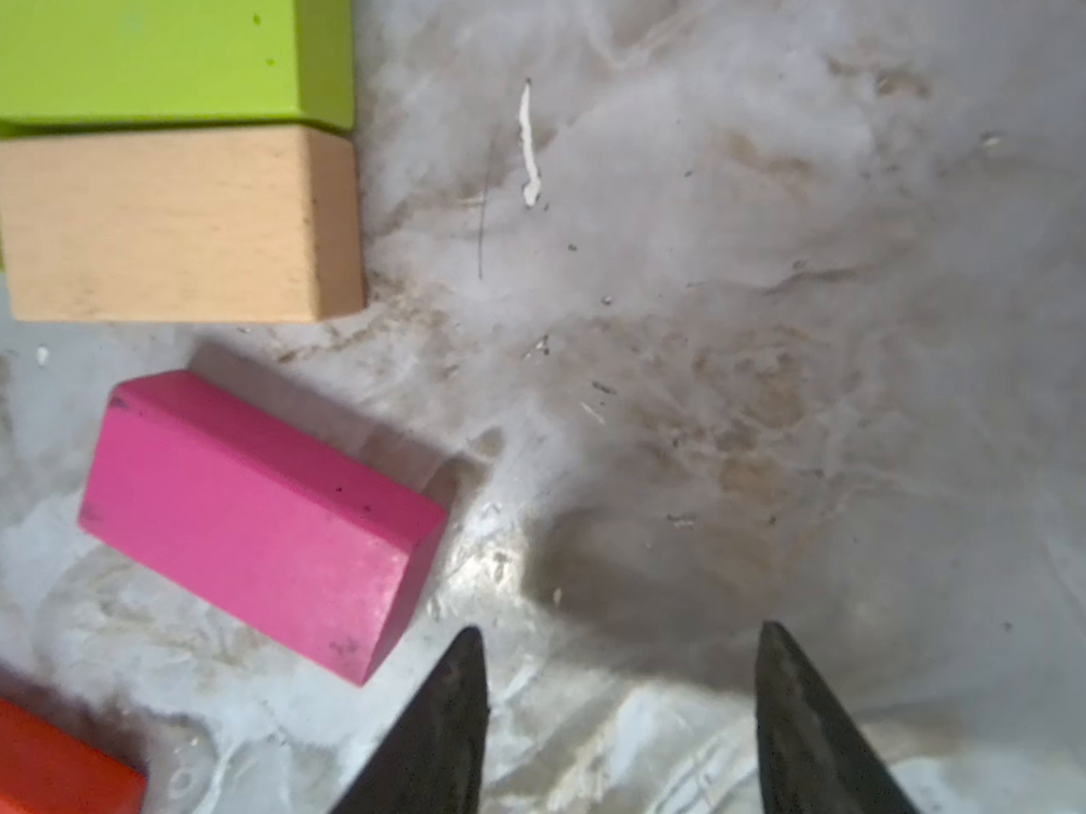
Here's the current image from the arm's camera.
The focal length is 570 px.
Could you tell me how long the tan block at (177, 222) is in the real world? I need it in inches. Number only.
2.4
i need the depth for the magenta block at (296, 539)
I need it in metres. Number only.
0.097
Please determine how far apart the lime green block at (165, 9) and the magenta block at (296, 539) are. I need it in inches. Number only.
3.2
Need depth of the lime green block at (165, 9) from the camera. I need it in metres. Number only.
0.089
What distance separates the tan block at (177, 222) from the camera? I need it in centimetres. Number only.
9.4
